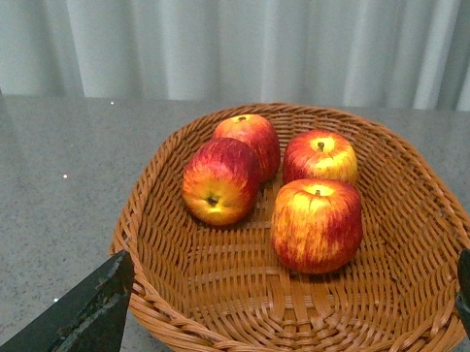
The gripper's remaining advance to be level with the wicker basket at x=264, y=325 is 92 mm.
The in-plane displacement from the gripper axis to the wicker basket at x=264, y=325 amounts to 2 mm to the left and 142 mm down.
